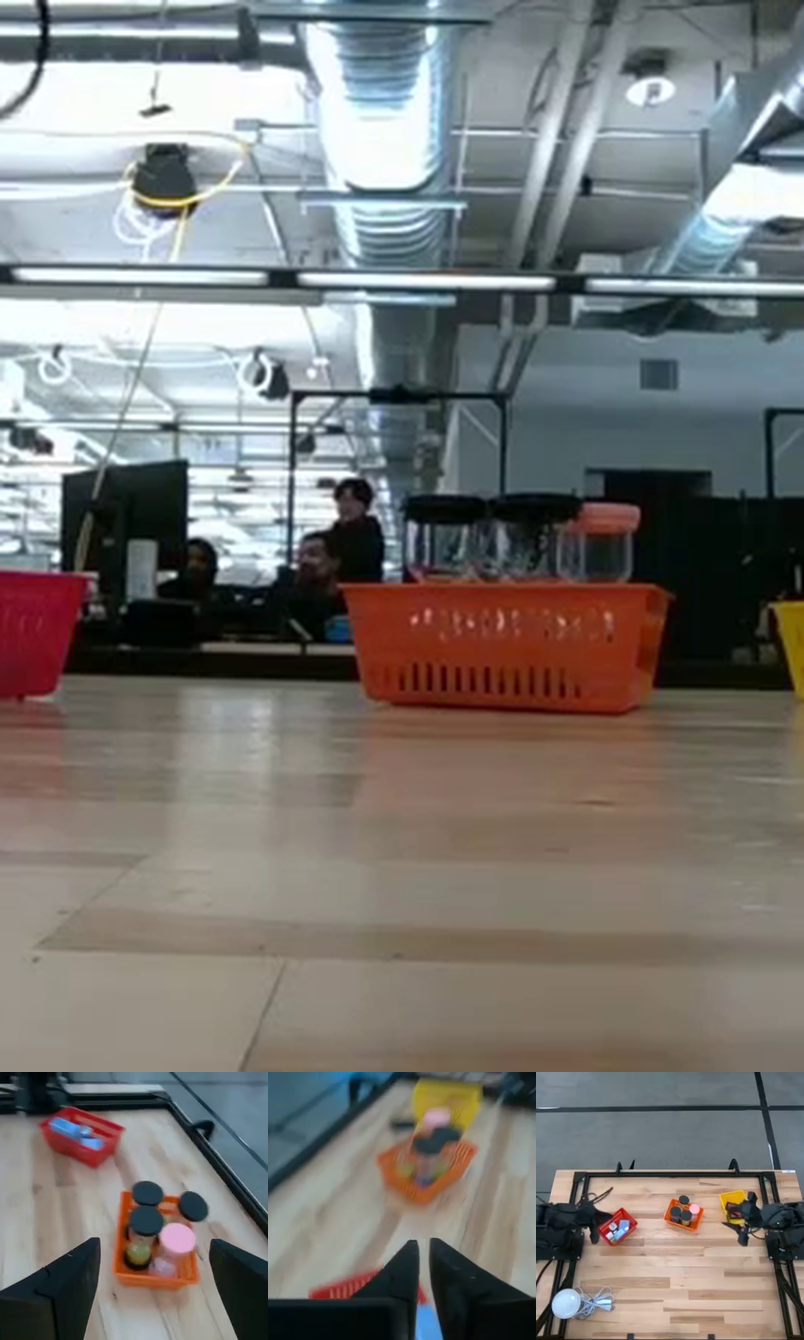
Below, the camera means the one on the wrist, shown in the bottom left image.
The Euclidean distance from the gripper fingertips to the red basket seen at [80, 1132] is 430mm.
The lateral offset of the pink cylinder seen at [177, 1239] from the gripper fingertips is 44mm to the right.
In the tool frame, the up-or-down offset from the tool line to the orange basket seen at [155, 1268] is 147mm down.
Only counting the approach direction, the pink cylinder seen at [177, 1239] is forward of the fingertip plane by 168mm.
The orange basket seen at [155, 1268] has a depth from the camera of 347mm.
